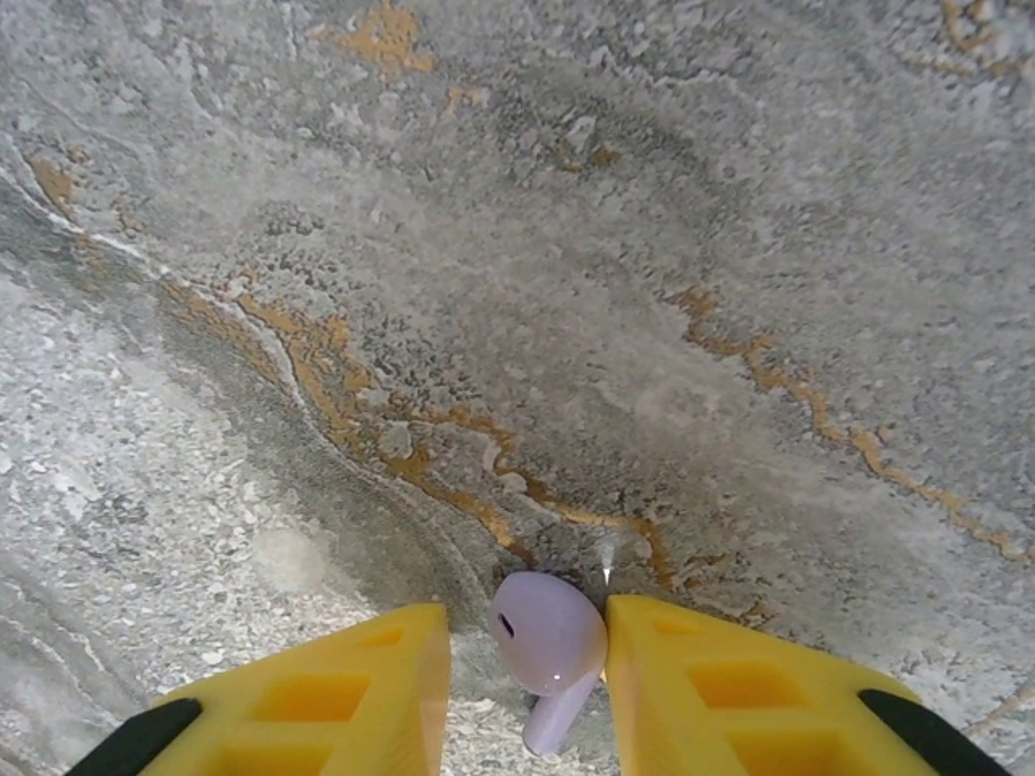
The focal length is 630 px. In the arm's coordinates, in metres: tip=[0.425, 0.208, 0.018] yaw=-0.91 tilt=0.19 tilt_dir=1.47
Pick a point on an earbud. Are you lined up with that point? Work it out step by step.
Earbud: pixel (547, 629)
Going straight down, the gripper lands at: (526, 627)
Error right in the picture ≈ 0.003 m
Error up in the picture ≈ 0.004 m
Picture right, in the arm's axes = (cos(yaw), sin(yaw)) = (cos(-0.91), sin(-0.91)) = (0.614, -0.790)
Picture up, in the arm's axes = (-sin(yaw), cos(yaw)) = (0.790, 0.614)
Move = error right · picture right + error up · picture up = 0.003 · (0.614, -0.790) + 0.004 · (0.790, 0.614) = (0.005, 0.000) m
Target = tip + move = (0.425, 0.208) + (0.005, 0.000) = (0.430, 0.208) m
Length of the move = √(0.005² + 0.000²) = 0.005 m
Lined up (within 0.02 m)? 0.005 < 0.02, so yes
